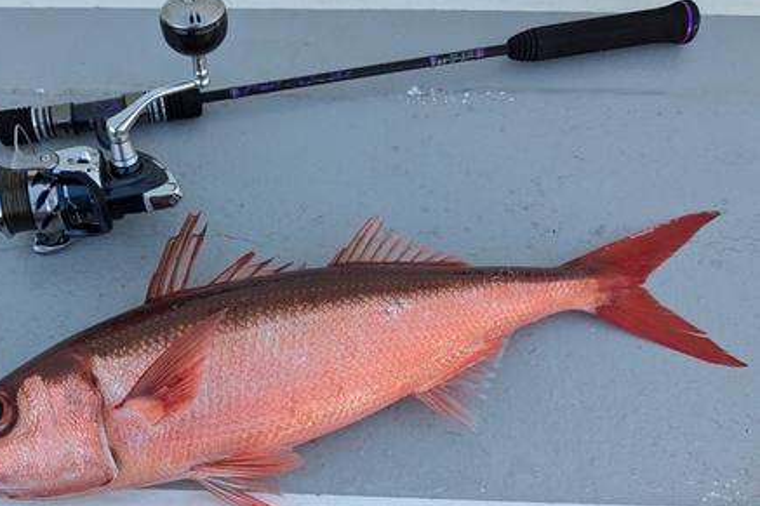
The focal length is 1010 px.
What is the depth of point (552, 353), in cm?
56.3
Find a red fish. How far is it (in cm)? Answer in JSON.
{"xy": [279, 366], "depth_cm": 50.4}
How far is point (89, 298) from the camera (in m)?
0.583
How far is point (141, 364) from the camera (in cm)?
49.5
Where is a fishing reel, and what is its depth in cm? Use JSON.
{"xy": [119, 173], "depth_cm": 56.8}
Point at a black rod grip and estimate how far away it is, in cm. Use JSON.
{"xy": [607, 33], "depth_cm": 68.3}
